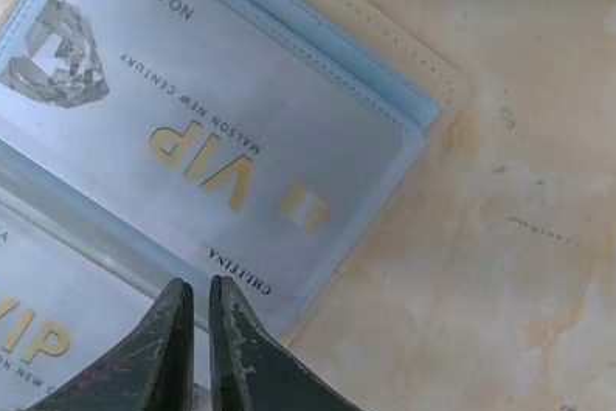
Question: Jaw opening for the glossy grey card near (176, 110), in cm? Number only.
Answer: 5.5

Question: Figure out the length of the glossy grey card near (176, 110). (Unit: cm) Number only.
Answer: 9.3

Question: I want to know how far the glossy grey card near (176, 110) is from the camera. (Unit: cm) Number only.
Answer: 15.8

